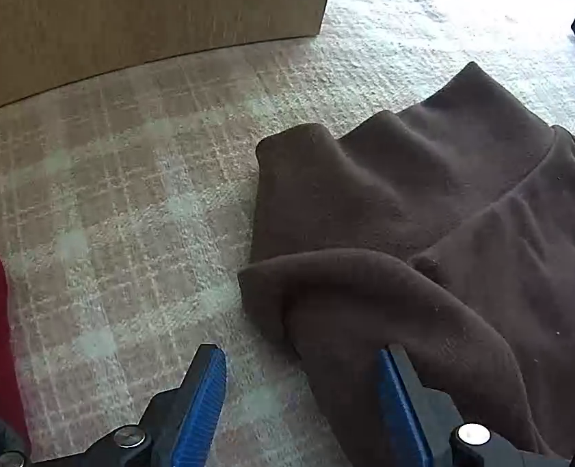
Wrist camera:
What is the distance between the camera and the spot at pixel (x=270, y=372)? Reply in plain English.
About 0.137m from the camera.
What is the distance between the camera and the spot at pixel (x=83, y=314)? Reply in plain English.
About 0.134m from the camera.
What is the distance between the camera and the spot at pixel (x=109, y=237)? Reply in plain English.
About 0.149m from the camera.
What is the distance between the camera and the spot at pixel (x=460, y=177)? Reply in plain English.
About 0.181m from the camera.
